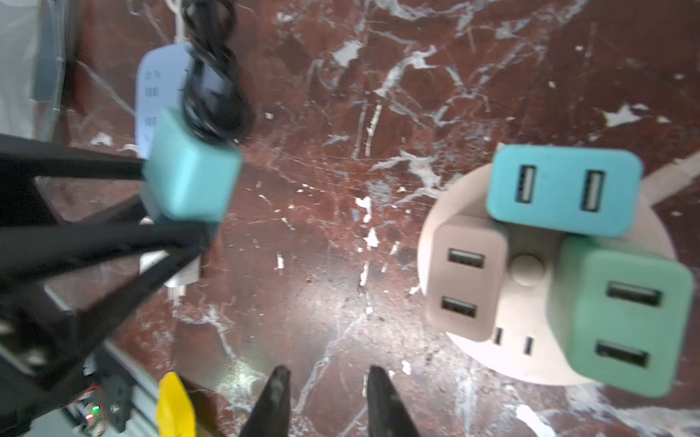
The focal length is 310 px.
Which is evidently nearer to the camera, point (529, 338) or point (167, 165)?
point (167, 165)

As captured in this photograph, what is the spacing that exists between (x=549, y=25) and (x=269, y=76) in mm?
190

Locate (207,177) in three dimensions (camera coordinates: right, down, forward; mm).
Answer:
(-59, -16, 122)

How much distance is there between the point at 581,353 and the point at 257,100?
0.251 m

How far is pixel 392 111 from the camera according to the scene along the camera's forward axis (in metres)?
0.205

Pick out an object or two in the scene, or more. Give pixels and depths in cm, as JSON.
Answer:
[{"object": "pink cube", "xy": [462, 278], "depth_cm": 12.3}, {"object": "round pinkish power strip", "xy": [515, 356], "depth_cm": 16.1}, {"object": "green cube", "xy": [618, 317], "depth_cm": 10.5}, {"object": "teal cube", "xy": [563, 194], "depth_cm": 10.8}]

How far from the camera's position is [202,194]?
12.4 centimetres

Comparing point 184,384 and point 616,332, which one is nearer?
point 616,332

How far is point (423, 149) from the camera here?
0.199 meters

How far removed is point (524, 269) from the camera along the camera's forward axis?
6.09 inches

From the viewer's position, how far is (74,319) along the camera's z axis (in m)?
0.116

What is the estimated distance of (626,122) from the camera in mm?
158

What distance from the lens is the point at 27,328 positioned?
96mm

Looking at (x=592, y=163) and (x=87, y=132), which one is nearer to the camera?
(x=592, y=163)

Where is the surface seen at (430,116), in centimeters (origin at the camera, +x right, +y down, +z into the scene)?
(4.9, -6.0, 19.6)

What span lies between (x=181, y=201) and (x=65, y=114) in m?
0.461

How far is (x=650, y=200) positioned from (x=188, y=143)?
0.210m

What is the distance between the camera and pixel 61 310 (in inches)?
4.34
